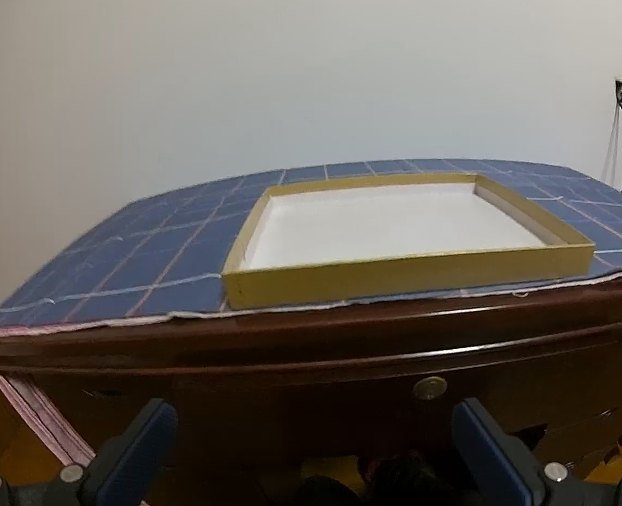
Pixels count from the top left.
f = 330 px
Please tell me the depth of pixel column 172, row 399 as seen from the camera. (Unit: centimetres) 27 cm
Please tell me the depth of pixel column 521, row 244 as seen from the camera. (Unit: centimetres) 28 cm
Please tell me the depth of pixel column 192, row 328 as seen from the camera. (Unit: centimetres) 23 cm
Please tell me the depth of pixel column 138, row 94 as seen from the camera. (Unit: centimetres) 67 cm
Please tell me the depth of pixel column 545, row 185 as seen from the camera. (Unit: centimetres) 48 cm
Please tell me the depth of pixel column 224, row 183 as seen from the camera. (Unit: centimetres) 71 cm
